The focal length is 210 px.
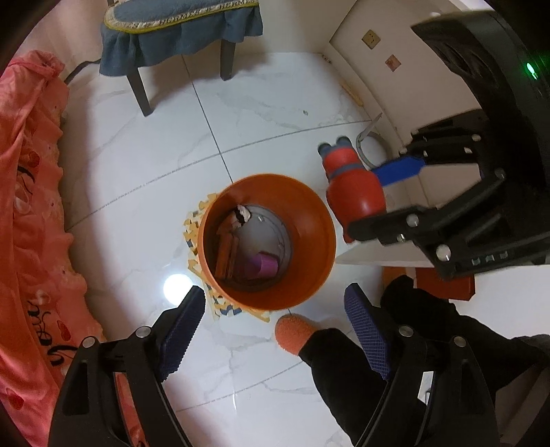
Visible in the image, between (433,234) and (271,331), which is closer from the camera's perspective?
(433,234)

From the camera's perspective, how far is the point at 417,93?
1.822 ft

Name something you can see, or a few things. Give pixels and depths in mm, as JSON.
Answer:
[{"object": "white tile floor", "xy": [275, 113], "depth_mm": 718}, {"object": "purple cup", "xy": [266, 264], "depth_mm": 514}]

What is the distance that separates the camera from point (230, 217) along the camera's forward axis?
52.6 cm

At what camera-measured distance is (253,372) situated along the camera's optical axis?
607 mm

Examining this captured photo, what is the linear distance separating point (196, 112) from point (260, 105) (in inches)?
9.69

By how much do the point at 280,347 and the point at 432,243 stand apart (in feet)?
2.196

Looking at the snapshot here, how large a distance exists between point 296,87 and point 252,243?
72.8 cm

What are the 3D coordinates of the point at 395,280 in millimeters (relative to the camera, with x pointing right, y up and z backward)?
(463, -163, -688)

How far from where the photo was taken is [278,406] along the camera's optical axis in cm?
61.3

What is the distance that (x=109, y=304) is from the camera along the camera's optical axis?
0.513m

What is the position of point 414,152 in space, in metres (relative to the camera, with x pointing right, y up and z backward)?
(0.103, 0.061, -0.120)

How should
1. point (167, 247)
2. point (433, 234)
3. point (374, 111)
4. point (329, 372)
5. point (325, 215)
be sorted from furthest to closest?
1. point (374, 111)
2. point (167, 247)
3. point (329, 372)
4. point (325, 215)
5. point (433, 234)

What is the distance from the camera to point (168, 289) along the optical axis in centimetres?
57.5

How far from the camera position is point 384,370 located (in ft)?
0.209

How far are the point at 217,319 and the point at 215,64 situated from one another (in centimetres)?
103.0

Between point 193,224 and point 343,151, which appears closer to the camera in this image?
point 343,151

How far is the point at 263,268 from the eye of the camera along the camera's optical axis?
0.512 m
